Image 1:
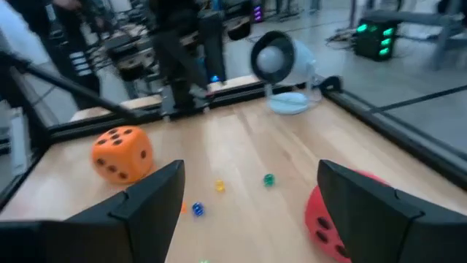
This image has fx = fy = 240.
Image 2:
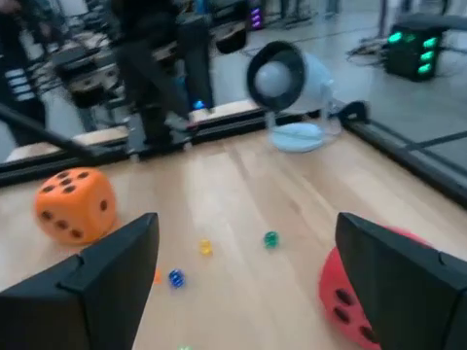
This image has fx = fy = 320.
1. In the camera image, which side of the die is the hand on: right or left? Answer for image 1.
right
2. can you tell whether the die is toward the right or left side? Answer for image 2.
left
